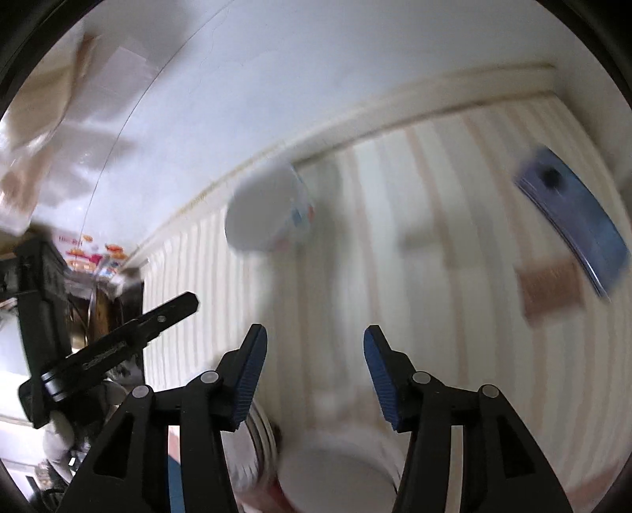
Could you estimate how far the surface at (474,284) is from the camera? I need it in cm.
Around 18.8 cm.
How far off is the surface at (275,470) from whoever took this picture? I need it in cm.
Around 22.9 cm.
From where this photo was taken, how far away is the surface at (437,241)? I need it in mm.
Around 213 mm.
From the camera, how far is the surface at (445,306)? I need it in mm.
Around 199 mm.
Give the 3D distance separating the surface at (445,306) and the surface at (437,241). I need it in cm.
Around 6.2 cm.
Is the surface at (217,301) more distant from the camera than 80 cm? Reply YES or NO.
NO.
